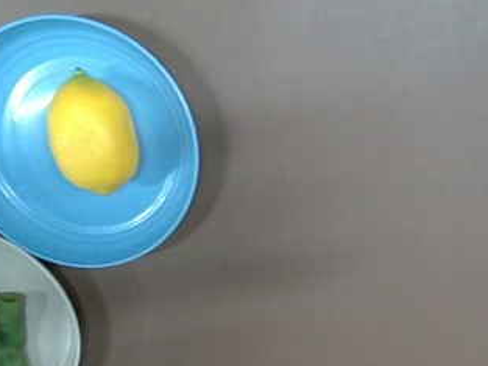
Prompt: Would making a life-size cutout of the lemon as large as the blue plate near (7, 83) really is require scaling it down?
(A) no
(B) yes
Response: A

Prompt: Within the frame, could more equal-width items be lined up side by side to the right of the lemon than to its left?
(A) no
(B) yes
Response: B

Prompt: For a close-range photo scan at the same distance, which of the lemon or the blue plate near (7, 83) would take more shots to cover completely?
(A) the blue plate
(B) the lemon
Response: A

